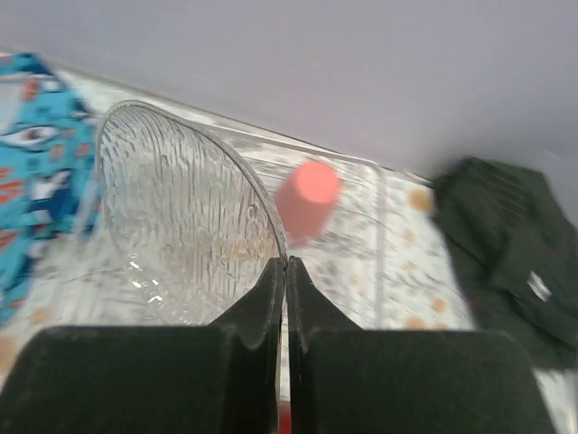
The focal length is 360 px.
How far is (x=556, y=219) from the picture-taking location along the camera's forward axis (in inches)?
20.12

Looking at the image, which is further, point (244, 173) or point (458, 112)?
point (458, 112)

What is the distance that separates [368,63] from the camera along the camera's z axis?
426 millimetres

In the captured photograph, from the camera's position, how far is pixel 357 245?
51.2cm

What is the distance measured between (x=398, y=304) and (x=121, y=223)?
398 mm

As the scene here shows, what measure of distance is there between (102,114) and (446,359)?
55.5cm

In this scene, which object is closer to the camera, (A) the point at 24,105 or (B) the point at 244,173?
(B) the point at 244,173

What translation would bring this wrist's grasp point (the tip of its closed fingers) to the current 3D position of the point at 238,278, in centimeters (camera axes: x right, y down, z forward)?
(-2.5, 1.0, 3.5)

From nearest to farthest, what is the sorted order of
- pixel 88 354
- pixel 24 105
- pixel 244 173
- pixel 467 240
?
pixel 88 354
pixel 244 173
pixel 24 105
pixel 467 240

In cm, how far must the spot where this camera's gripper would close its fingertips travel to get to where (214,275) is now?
5.9

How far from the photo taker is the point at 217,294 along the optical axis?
195mm

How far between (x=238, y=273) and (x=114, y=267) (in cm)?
30.6

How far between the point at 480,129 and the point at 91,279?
21.31 inches

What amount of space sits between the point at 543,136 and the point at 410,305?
0.293 m

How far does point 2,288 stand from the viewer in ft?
1.183

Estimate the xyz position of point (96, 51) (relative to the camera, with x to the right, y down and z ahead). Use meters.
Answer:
(-0.264, -0.231, 0.480)

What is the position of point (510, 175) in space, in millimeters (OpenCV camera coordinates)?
(322, -65, 511)

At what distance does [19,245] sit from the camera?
0.375m

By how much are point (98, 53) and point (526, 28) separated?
519 mm

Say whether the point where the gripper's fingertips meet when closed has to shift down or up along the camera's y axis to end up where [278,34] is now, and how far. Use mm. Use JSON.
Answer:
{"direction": "up", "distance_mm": 235}

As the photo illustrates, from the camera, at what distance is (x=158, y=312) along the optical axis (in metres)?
0.216

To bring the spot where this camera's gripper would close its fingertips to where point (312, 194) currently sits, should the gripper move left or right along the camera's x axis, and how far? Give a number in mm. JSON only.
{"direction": "right", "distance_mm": 25}

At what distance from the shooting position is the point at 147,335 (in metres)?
0.034

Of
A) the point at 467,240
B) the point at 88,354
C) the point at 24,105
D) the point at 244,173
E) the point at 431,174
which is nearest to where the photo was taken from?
the point at 88,354

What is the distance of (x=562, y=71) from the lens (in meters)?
0.389

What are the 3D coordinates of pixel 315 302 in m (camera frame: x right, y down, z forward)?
(0.007, 0.022, 0.096)

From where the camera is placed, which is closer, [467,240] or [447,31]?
[447,31]
